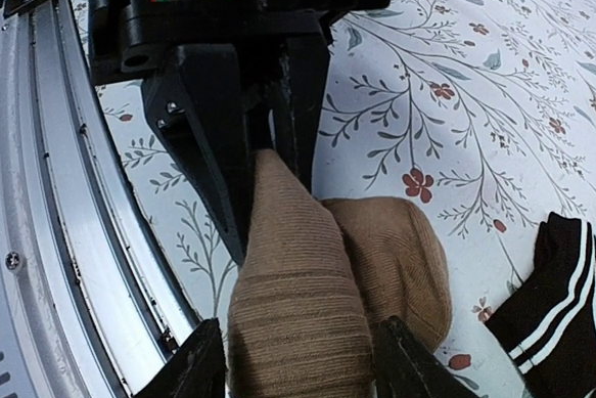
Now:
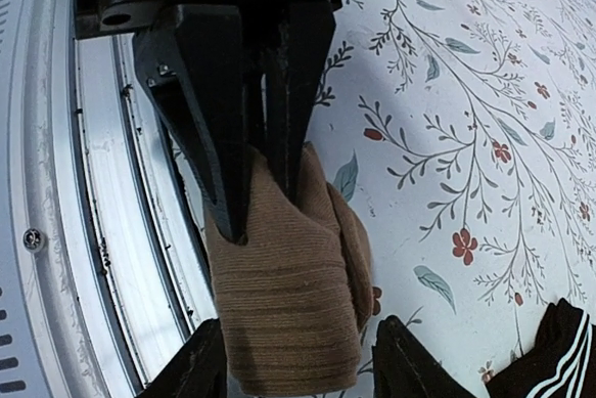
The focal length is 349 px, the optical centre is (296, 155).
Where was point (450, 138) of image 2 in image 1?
[381, 91]
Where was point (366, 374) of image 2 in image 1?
hidden
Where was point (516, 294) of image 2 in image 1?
[495, 221]
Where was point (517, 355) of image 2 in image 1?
[516, 285]
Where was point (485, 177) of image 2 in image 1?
[427, 117]
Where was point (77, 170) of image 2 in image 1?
[47, 200]
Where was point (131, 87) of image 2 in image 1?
[85, 125]
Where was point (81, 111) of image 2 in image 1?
[48, 154]
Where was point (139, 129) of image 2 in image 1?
[95, 156]
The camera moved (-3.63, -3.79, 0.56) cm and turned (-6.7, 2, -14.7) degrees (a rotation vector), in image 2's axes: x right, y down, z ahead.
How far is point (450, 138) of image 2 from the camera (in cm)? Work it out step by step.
Same point in image 1: (381, 91)
Lens distortion: too large to triangulate
Depth ≈ 19.3 cm
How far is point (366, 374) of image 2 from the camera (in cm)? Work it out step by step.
Same point in image 1: hidden, so can't triangulate
Depth ≈ 12.9 cm
